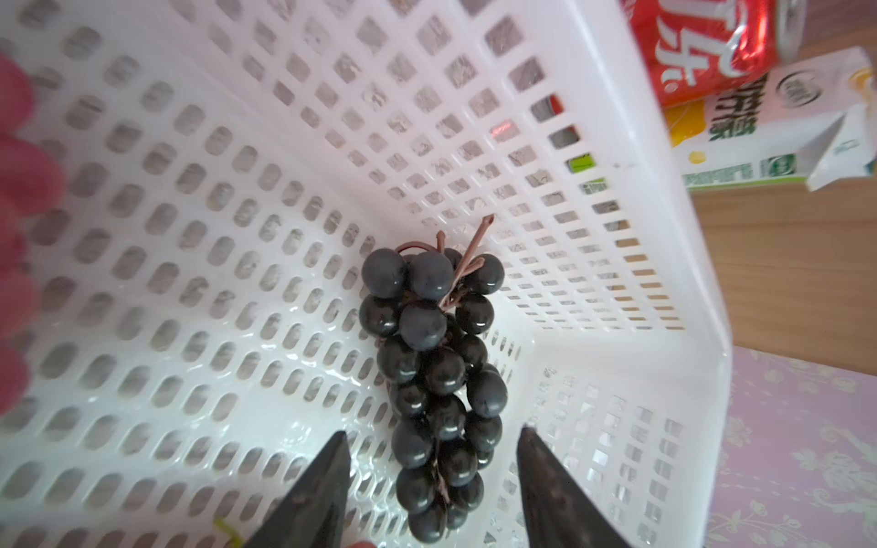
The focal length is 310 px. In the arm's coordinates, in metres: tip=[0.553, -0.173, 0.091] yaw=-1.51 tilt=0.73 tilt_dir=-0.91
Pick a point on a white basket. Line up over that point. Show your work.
White basket: at (664, 237)
Going straight down, the gripper lands at: (354, 372)
Gap right in the image ≈ 0.072 m
Gap up in the image ≈ 0.060 m
Image right, in the arm's axes = (cos(yaw), sin(yaw)) = (cos(-1.51), sin(-1.51)) = (0.061, -0.998)
Image up, in the arm's axes = (-sin(yaw), cos(yaw)) = (0.998, 0.061)
Move = gap right · image right + gap up · image up = 0.072 · (0.061, -0.998) + 0.060 · (0.998, 0.061) = (0.064, -0.068) m
Goal = tip + move = (0.553, -0.173) + (0.064, -0.068) = (0.617, -0.241) m
Length of the move = √(0.064² + (-0.068)²) = 0.093 m
Lined up before the move (within 0.02 m)? 0.093 ≥ 0.02, so no
